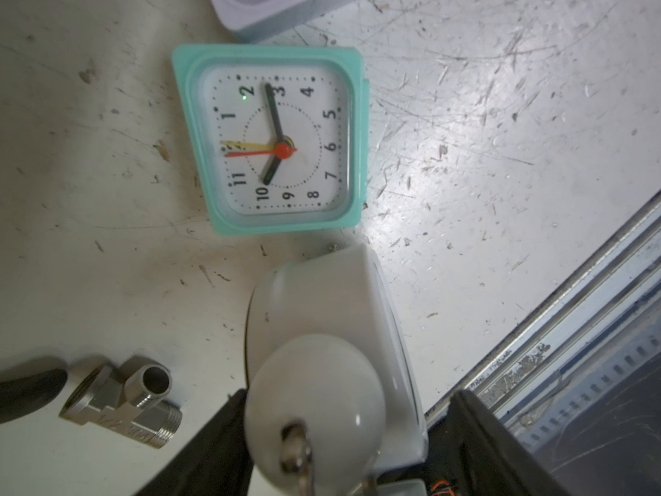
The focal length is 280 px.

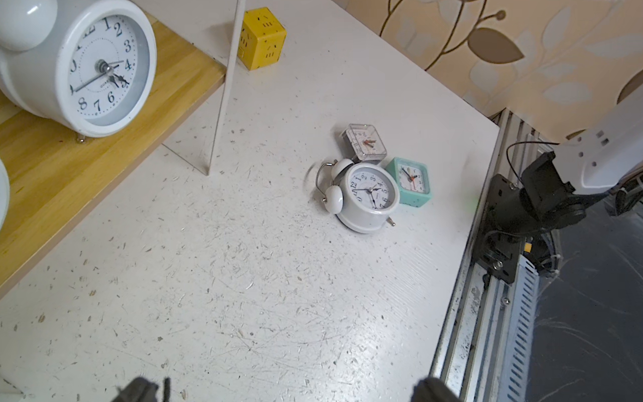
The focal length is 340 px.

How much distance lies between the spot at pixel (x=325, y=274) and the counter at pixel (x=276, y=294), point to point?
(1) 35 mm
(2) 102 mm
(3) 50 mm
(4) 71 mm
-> 4
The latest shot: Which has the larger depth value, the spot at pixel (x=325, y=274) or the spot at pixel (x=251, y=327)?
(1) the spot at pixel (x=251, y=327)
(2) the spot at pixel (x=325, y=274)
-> 2
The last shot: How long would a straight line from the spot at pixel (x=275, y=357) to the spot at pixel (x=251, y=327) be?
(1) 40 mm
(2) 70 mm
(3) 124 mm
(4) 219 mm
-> 1
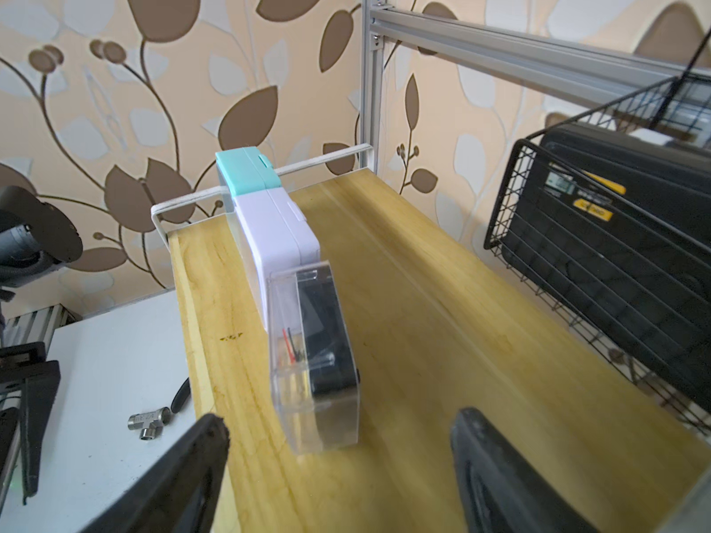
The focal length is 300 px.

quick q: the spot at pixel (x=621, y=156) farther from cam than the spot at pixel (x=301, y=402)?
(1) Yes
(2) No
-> 1
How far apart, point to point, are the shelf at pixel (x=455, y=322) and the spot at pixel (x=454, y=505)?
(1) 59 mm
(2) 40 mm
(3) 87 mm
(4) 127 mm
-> 3
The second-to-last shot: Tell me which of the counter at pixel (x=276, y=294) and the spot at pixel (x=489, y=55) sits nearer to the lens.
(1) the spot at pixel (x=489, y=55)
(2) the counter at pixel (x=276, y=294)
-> 2
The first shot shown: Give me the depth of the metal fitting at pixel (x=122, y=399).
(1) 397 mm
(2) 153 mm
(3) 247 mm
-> 2
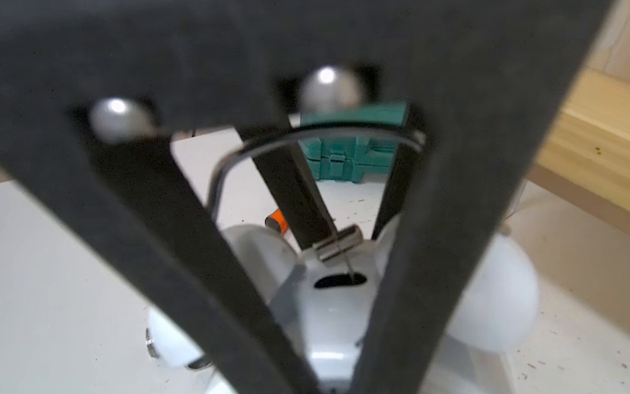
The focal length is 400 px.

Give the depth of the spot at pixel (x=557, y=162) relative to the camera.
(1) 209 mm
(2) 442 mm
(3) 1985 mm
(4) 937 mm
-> 1
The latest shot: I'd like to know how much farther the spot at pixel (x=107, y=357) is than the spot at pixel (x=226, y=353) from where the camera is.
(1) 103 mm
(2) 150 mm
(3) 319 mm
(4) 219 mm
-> 4
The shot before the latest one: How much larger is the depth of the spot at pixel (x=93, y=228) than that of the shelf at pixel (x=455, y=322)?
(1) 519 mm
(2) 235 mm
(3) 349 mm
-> 3
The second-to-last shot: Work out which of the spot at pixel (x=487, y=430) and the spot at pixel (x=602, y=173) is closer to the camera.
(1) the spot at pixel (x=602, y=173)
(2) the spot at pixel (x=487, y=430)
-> 2
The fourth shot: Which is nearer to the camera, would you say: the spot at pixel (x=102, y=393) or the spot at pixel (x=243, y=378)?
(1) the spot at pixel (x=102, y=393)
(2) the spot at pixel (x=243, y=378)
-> 2
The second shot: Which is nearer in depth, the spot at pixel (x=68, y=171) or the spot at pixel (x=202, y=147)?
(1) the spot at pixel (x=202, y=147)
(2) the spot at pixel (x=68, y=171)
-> 2
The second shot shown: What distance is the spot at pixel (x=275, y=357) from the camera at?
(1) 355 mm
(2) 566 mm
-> 1
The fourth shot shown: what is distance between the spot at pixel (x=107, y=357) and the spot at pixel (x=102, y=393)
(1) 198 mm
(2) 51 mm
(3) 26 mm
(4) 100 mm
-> 3
